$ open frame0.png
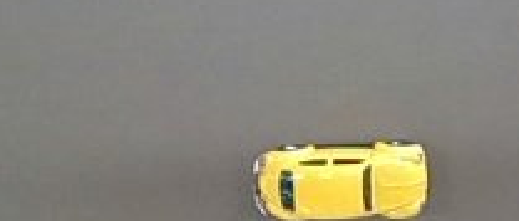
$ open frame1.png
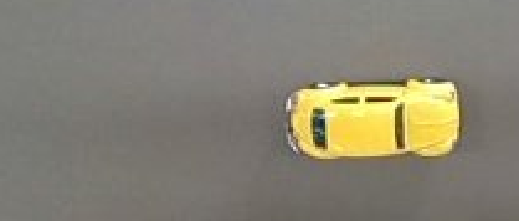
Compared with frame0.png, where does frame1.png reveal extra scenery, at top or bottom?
Bottom.
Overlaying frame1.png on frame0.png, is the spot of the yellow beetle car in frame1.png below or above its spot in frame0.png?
Above.
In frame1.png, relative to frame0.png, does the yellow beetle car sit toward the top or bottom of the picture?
Top.
